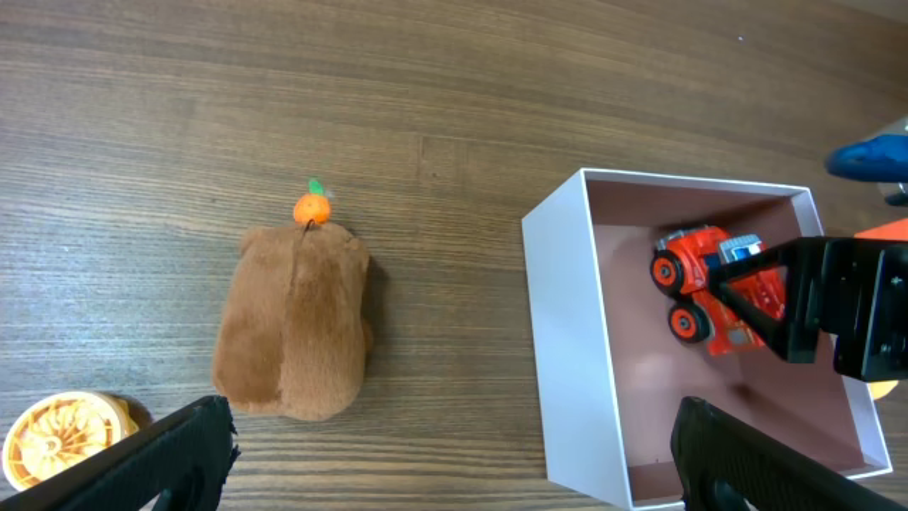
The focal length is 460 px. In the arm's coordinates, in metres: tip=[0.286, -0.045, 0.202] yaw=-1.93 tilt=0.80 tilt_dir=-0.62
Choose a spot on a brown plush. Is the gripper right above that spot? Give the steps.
Brown plush: at (294, 338)
Spot straight below the gripper: (365, 408)
Offset right in the picture: about -0.042 m
Offset up in the picture: about 0.031 m
Picture right, in the arm's axes = (cos(yaw), sin(yaw)) = (cos(-1.93), sin(-1.93)) = (-0.352, -0.936)
Picture up, in the arm's axes = (-sin(yaw), cos(yaw)) = (0.936, -0.352)
Move = offset right * picture right + offset up * picture up = -0.042 * (-0.352, -0.936) + 0.031 * (0.936, -0.352) = (0.044, 0.028) m
New position = tip + move = (0.286, -0.045) + (0.044, 0.028) = (0.330, -0.017) m
Length of the move = sqrt(0.044^2 + 0.028^2) = 0.052 m
Lined up (within 0.02 m)? 0.052 >= 0.02, so no
